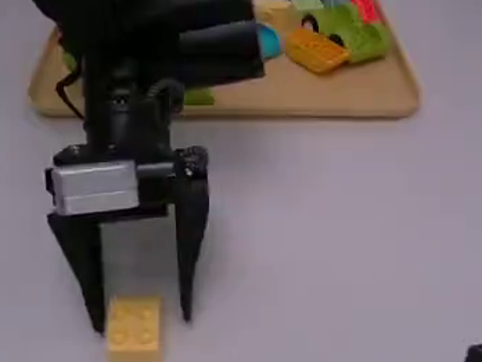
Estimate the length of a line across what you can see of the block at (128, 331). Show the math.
Real size ≈ 3.3 cm
Edges: (105, 331), (159, 331)
Size in pixels = 159 - 105 = 54 px
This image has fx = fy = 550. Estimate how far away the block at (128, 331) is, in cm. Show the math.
Depth = focal length × real size / size in pixels = 550 × 3.3 / 54 = 33.6 cm
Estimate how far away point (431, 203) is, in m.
0.430
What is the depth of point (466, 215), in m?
0.420
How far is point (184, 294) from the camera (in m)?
0.342
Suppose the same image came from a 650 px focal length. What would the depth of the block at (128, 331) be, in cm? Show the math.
Depth = focal length × real size / size in pixels = 650 × 3.3 / 54 = 39.7 cm
